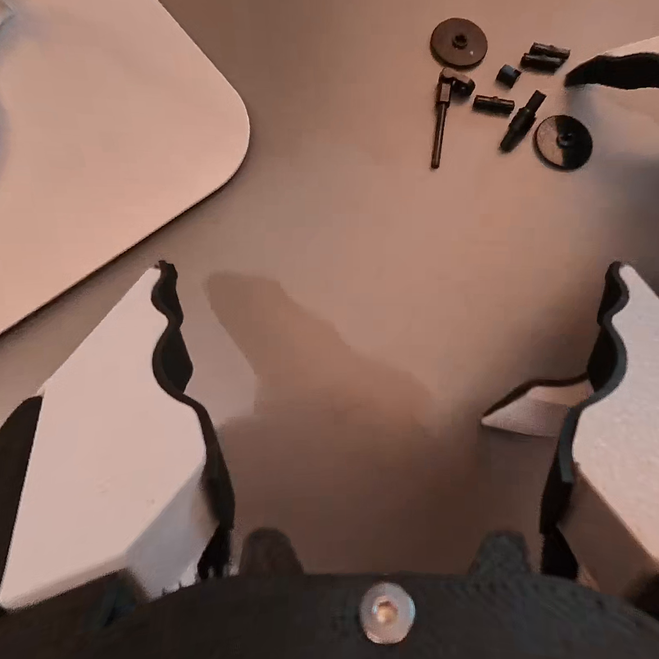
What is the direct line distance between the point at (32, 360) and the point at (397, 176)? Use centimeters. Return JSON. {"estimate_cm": 14}
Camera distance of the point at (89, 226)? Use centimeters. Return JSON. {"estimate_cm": 17}
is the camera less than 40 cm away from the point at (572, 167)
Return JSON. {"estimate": true}
